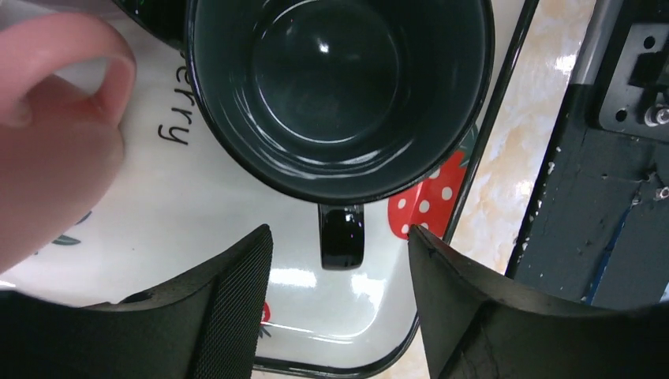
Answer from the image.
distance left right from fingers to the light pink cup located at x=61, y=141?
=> left: 4.1 in
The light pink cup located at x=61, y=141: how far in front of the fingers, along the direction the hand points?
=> 0.5 in
